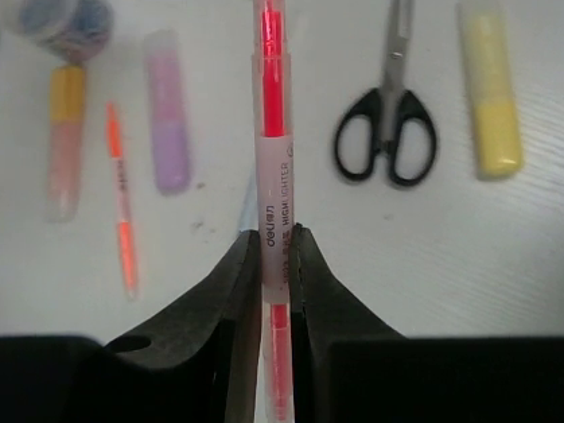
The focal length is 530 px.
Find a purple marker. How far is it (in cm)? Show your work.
Location: (170, 147)
Opposite edges: (150, 113), (183, 110)
Size in pixels = sqrt((183 - 150)^2 + (113 - 110)^2) = 33 px
Physical size ≈ 2.4 cm
Distance = focal length * physical size / size in pixels = 530 * 2.4 / 33 = 38.5 cm
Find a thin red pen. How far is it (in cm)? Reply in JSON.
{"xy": [272, 84], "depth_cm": 12.7}
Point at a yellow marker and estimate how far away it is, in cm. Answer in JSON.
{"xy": [481, 19], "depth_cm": 32.8}
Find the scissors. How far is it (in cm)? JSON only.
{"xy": [389, 107], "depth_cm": 33.7}
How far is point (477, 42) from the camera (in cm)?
32.5
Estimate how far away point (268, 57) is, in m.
0.126
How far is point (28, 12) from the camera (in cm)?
37.8
